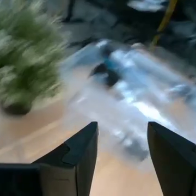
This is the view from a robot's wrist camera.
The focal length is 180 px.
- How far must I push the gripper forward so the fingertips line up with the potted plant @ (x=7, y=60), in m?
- Roughly 0.154 meters
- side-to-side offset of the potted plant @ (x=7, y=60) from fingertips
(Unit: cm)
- 14.3 centimeters to the left
